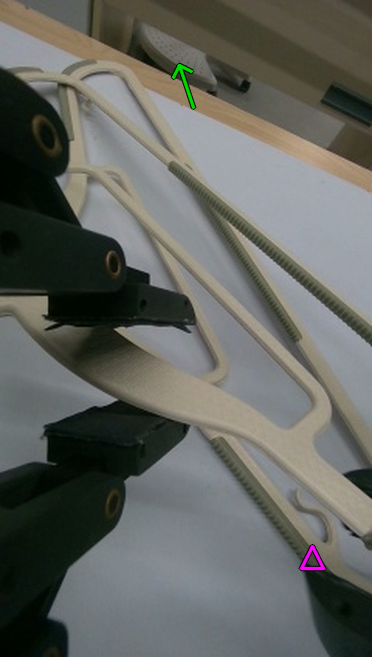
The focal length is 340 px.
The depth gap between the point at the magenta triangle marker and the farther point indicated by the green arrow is 130.0 centimeters.
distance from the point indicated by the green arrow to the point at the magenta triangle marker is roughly 179.4 centimeters
